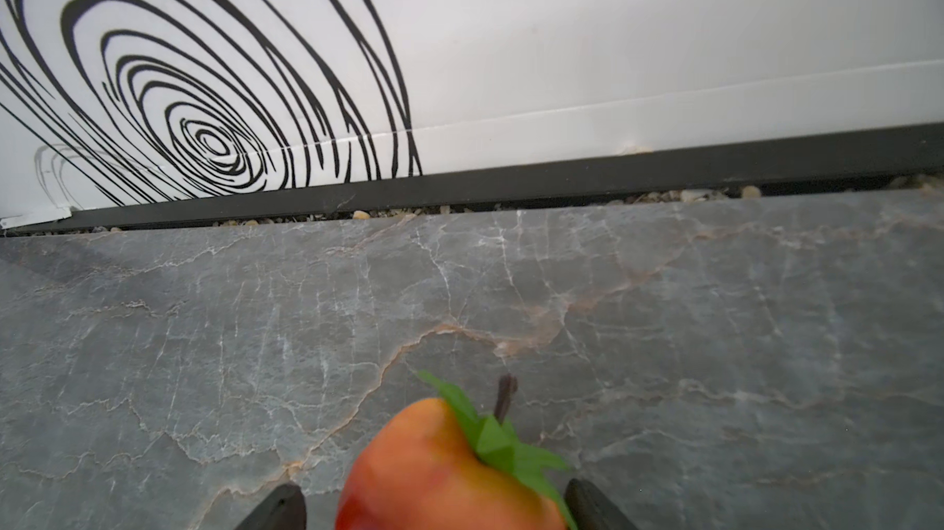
How far across, left or right, is the red apple at pixel <448, 529> from the jaws in centimeters?
Right: 0.4 cm
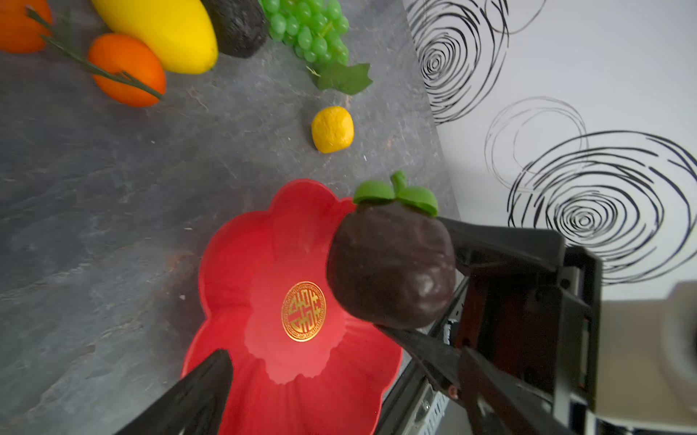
How far across, left or right, is the dark fruit at pixel <390, 267> from the jaws in centimeters?
Right: 1.7 cm
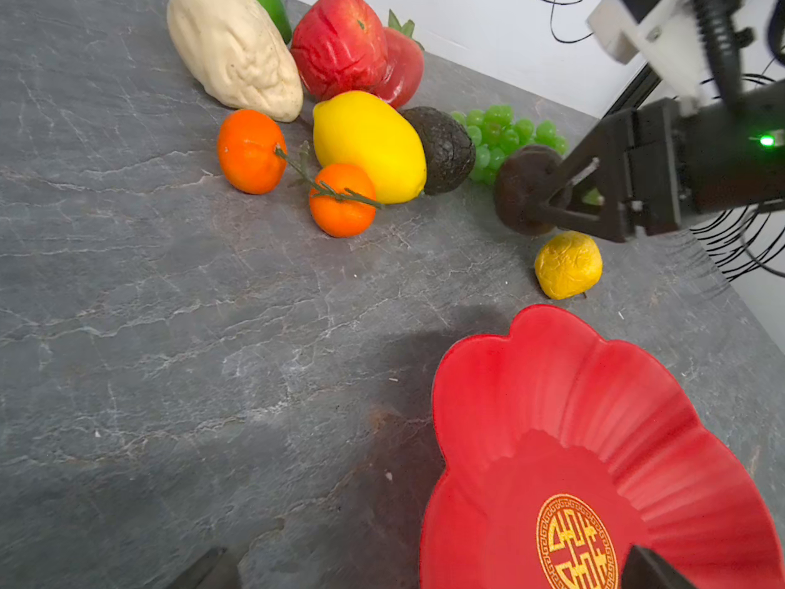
How far across, left or right, is the fruit bowl at pixel <584, 386> from the jaws in centimeters?
Right: 10.5 cm
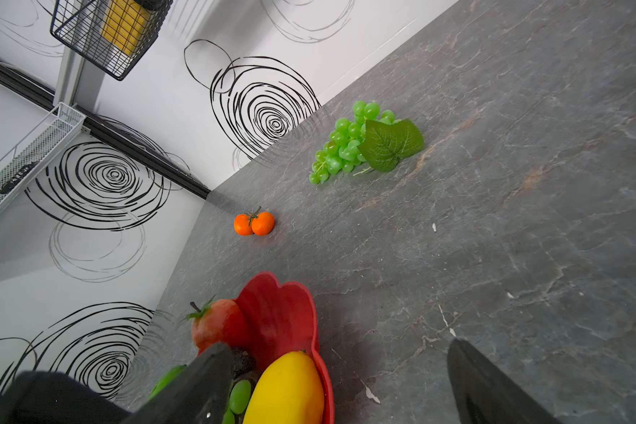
How far across, left or right, is the lemon at pixel <285, 393> from the jaws in centimeters?
Left: 4.1 cm
